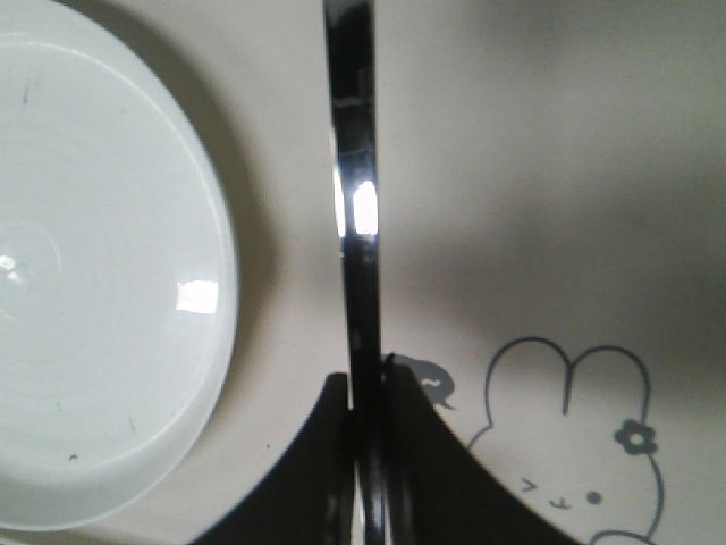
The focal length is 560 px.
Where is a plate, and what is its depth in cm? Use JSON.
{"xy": [119, 267], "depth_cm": 20.2}
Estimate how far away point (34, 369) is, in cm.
21.6
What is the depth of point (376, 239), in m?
0.08
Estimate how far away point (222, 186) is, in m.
0.17
